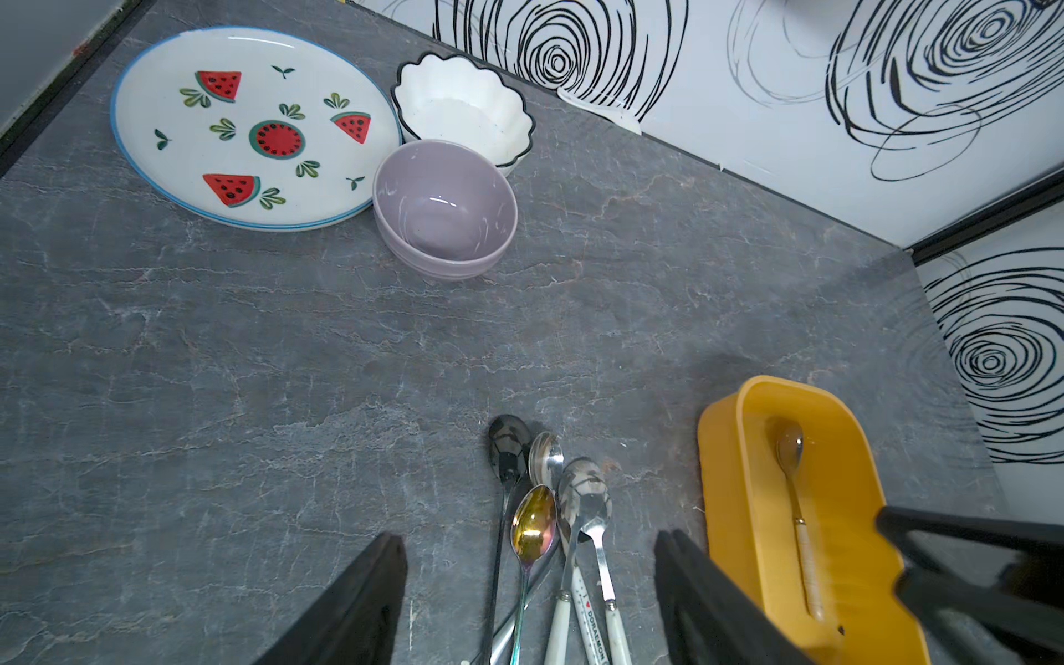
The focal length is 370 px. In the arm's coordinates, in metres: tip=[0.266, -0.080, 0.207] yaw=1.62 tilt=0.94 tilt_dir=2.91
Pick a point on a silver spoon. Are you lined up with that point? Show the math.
Silver spoon: at (582, 472)
Where the gripper would land if lowered straight down: (430, 525)
Offset right in the picture: about 0.122 m
Offset up in the picture: about 0.037 m
Picture right, in the arm's axes = (cos(yaw), sin(yaw)) = (cos(1.62), sin(1.62)) = (-0.049, 0.999)
Picture up, in the arm's axes = (-sin(yaw), cos(yaw)) = (-0.999, -0.049)
Move = offset right * picture right + offset up * picture up = 0.122 * (-0.049, 0.999) + 0.037 * (-0.999, -0.049) = (-0.043, 0.120) m
Goal = tip + move = (0.266, -0.080) + (-0.043, 0.120) = (0.223, 0.040) m
Distance to move = sqrt((-0.043)^2 + 0.120^2) = 0.127 m
Lined up (within 0.02 m)? 0.127 >= 0.02, so no
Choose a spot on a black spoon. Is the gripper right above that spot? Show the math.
Black spoon: at (507, 433)
Where the gripper would land if lowered straight down: (430, 525)
Offset right in the picture: about 0.054 m
Offset up in the picture: about 0.063 m
Picture right, in the arm's axes = (cos(yaw), sin(yaw)) = (cos(1.62), sin(1.62)) = (-0.049, 0.999)
Picture up, in the arm's axes = (-sin(yaw), cos(yaw)) = (-0.999, -0.049)
Move = offset right * picture right + offset up * picture up = 0.054 * (-0.049, 0.999) + 0.063 * (-0.999, -0.049) = (-0.066, 0.051) m
Goal = tip + move = (0.266, -0.080) + (-0.066, 0.051) = (0.200, -0.029) m
Distance to move = sqrt((-0.066)^2 + 0.051^2) = 0.083 m
Lined up (within 0.02 m)? 0.083 >= 0.02, so no
